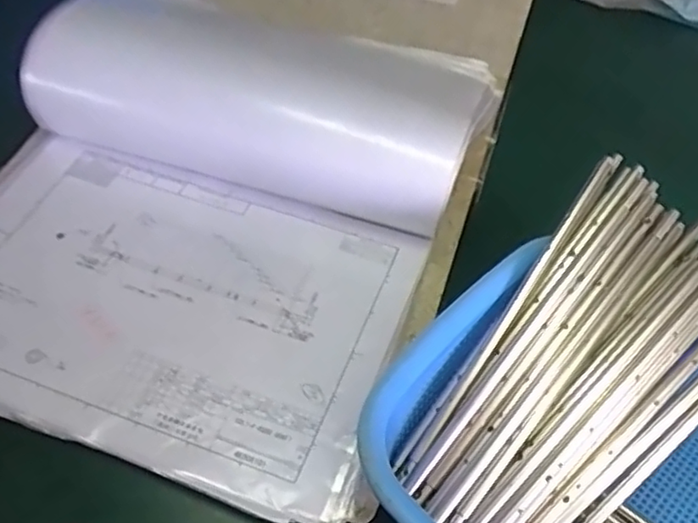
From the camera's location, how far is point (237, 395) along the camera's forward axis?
0.367 meters

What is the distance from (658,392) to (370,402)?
0.153m

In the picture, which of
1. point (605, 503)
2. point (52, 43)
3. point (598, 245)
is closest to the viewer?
point (605, 503)

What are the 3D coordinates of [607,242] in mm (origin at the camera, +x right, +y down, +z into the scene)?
(142, -9, 350)

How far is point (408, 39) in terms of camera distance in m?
0.600

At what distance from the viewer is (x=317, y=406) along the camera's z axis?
368mm

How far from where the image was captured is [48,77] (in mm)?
440

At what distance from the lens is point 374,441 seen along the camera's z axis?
0.957 feet

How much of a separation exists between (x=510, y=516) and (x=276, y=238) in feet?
0.776

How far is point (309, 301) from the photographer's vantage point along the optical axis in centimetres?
41.4

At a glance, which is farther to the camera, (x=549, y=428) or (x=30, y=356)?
(x=30, y=356)

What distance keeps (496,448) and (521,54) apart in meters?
0.397

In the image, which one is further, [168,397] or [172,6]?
[172,6]

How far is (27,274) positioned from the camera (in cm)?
40.2

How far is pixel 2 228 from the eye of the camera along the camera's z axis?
0.422 metres

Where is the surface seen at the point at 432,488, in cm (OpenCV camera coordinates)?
(4.4, 12.0, 32.4)

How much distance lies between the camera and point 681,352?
1.091 feet

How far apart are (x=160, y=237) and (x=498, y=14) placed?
0.389 metres

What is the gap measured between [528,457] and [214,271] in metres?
0.229

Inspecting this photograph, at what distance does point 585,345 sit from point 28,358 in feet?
1.033

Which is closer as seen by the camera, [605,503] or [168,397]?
[605,503]

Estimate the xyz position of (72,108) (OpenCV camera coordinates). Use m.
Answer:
(-0.191, -0.103, 0.454)

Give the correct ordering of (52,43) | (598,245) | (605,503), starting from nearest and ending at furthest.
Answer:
1. (605,503)
2. (598,245)
3. (52,43)
